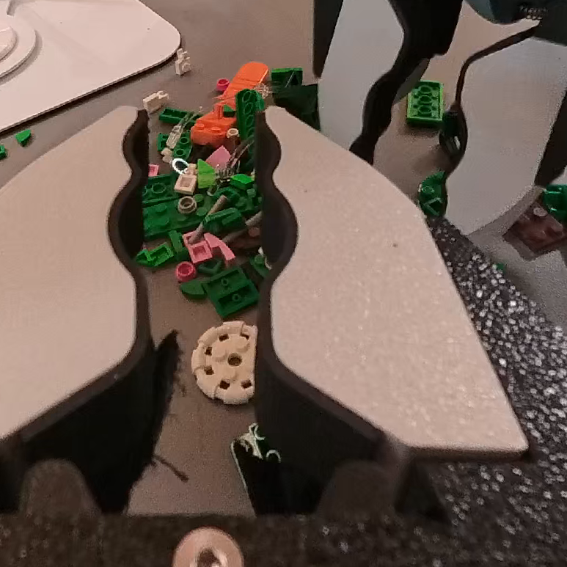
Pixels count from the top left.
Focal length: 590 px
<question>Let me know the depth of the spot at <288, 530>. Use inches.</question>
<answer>~2.3 inches</answer>
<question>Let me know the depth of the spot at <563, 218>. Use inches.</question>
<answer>~9.6 inches</answer>
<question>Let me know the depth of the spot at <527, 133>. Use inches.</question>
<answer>~6.7 inches</answer>
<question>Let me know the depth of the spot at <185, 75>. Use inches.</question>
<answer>~12.0 inches</answer>
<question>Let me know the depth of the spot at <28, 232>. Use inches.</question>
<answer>~3.4 inches</answer>
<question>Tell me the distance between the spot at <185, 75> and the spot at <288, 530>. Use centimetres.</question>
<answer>~28.7 centimetres</answer>
